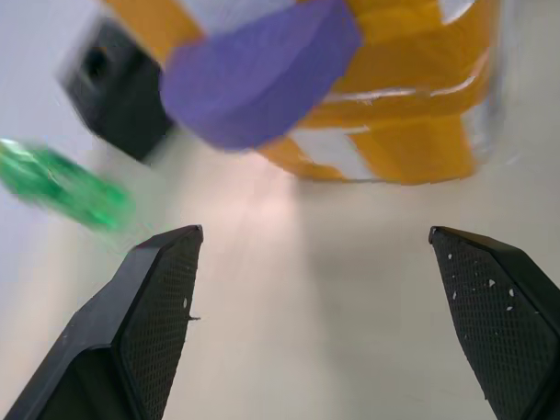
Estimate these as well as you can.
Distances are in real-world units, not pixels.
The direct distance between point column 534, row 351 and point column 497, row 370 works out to 1.3 cm.
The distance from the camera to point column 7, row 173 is 39.3 cm.
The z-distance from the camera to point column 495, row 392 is 7.3 cm.
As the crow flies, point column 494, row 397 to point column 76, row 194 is 44.7 cm.
